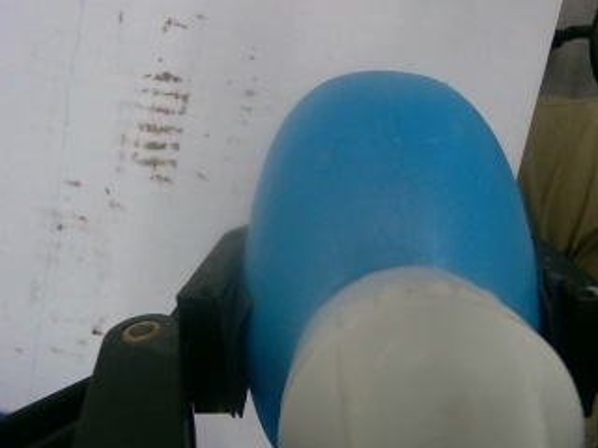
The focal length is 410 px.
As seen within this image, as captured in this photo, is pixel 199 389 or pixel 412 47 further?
pixel 412 47

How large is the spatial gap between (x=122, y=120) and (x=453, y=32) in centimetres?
22.3

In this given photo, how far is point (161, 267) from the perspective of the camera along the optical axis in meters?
0.286

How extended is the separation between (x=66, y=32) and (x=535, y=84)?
1.006 ft

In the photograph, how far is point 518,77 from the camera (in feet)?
0.822

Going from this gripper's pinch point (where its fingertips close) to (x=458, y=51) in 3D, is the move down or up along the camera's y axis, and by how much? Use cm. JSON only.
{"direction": "up", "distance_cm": 11.9}

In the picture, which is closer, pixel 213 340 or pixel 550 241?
pixel 213 340

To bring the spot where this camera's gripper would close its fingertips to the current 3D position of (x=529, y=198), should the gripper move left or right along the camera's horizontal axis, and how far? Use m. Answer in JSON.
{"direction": "right", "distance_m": 0.210}

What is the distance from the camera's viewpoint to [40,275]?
29.5cm

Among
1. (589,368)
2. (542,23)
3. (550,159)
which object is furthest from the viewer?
(550,159)

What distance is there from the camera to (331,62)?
26.1 cm

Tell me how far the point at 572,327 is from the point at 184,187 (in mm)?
247

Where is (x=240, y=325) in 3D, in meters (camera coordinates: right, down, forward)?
(-0.011, 0.020, 0.081)

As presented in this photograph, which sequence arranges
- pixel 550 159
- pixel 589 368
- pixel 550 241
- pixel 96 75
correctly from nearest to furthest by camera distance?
pixel 589 368 < pixel 96 75 < pixel 550 159 < pixel 550 241

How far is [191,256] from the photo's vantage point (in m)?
0.283

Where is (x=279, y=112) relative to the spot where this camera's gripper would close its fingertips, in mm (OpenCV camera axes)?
(-33, -80, 155)

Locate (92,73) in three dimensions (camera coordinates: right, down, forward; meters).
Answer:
(-0.134, -0.098, 0.277)

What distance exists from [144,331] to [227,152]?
0.211 metres

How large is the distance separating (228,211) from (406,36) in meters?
0.163

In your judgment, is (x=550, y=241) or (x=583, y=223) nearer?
(x=583, y=223)

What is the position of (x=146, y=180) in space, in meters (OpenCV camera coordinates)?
(-0.101, -0.029, 0.281)

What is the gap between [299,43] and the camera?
0.858 feet

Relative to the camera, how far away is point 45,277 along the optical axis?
11.60 inches

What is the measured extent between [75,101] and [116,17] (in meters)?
0.061

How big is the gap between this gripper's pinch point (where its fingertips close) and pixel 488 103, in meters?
0.196

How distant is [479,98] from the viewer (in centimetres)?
25.4

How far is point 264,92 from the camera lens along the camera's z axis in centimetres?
26.7
